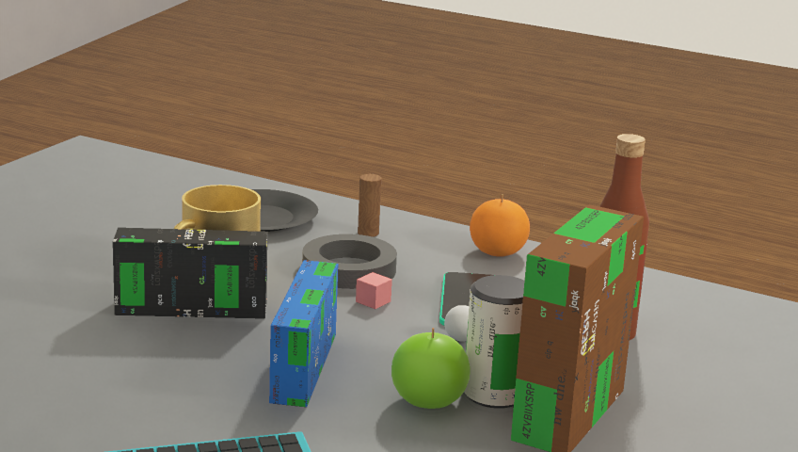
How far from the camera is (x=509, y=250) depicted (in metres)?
1.811

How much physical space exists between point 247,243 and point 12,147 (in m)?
3.190

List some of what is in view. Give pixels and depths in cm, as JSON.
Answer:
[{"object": "box", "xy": [190, 273], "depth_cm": 160.7}, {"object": "can", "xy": [494, 339], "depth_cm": 143.1}]

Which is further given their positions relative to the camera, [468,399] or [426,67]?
[426,67]

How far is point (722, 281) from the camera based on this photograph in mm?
3858

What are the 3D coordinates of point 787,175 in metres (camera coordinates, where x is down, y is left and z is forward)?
(-0.164, -1.266, 4.702)

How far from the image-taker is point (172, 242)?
1593mm

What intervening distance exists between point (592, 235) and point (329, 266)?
316 millimetres

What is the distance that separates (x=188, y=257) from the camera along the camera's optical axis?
63.00 inches

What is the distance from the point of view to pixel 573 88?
555.7cm

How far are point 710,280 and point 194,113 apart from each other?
2.007 meters

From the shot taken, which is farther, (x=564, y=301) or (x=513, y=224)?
(x=513, y=224)

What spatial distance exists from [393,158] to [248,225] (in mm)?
3010

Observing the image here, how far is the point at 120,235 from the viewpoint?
160.4 centimetres

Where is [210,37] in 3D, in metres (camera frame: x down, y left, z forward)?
(-0.788, 0.788, 6.018)

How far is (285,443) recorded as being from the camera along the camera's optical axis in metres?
1.345

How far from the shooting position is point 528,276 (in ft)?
4.387

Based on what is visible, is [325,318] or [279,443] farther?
[325,318]
